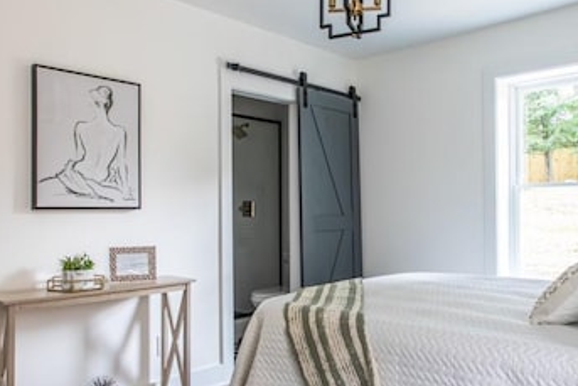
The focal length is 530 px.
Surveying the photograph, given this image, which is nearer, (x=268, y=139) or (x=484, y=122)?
(x=484, y=122)

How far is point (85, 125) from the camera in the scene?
2.96 m

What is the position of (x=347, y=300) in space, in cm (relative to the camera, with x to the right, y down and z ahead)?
(25, 46, 224)

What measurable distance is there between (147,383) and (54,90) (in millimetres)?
1765

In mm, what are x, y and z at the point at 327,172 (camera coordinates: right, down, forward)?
(325, -165, 4396)

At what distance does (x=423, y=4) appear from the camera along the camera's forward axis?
348 cm

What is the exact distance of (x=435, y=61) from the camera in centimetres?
424

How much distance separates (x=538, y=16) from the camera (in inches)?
144

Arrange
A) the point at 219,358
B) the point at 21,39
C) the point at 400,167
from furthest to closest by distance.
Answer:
1. the point at 400,167
2. the point at 219,358
3. the point at 21,39

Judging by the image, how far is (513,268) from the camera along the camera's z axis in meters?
3.86

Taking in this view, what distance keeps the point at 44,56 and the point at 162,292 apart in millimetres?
1393

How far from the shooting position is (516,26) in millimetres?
3765

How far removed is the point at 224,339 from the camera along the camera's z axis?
3.61 meters

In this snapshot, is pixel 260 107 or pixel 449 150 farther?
pixel 260 107

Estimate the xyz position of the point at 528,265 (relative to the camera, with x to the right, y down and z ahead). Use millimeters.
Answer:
(1764, 535, 3831)

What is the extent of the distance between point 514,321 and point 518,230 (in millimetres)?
2263

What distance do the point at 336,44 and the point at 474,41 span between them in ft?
3.55

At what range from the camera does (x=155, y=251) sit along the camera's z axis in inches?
128

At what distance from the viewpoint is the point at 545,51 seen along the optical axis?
362 cm

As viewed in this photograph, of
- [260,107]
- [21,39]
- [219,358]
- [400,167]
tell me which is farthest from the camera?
[260,107]

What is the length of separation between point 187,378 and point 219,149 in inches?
58.8

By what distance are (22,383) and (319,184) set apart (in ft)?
8.18

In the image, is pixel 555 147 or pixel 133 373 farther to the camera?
pixel 555 147
